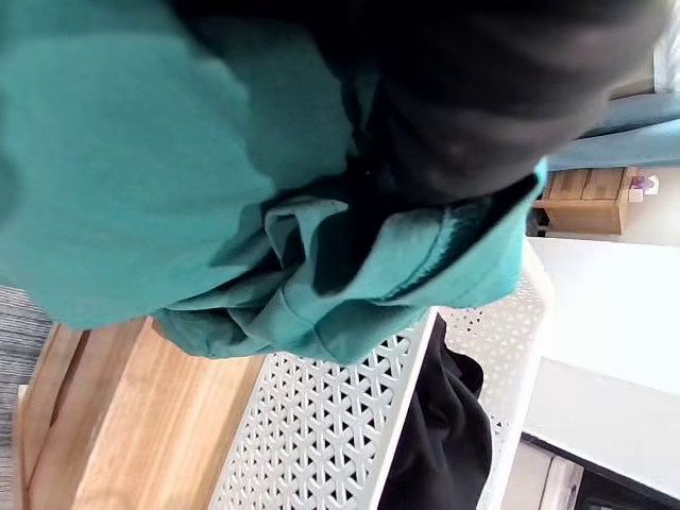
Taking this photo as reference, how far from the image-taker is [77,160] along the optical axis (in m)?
0.07

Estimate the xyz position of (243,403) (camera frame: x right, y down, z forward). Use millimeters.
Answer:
(-72, 96, 221)

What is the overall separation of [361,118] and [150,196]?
50mm

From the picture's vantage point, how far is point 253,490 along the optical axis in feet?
0.65

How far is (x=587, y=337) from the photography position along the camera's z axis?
1215 millimetres

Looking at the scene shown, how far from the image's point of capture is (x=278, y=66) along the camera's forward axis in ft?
0.20

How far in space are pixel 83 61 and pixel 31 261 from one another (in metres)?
0.05

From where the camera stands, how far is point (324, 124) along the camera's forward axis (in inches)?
2.73

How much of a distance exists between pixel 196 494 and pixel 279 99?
0.782 ft

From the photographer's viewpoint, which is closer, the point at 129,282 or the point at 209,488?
the point at 129,282

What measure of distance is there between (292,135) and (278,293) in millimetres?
41

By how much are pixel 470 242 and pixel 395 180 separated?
0.02 m

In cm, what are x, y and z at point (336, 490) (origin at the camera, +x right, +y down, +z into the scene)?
(-0.7, 11.7, 16.5)

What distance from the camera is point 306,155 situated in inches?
2.88

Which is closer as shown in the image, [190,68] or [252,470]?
[190,68]

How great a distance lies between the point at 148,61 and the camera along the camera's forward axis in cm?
5.8

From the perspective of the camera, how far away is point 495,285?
0.242ft

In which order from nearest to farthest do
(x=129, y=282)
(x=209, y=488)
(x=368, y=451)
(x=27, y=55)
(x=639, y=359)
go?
(x=27, y=55) < (x=129, y=282) < (x=368, y=451) < (x=209, y=488) < (x=639, y=359)

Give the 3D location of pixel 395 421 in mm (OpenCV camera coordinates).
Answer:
(23, 78, 159)

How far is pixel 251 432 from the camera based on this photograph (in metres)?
0.21

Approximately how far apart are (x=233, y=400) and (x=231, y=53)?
208 mm

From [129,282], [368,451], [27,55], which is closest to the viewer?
[27,55]

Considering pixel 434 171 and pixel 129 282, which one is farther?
pixel 129 282
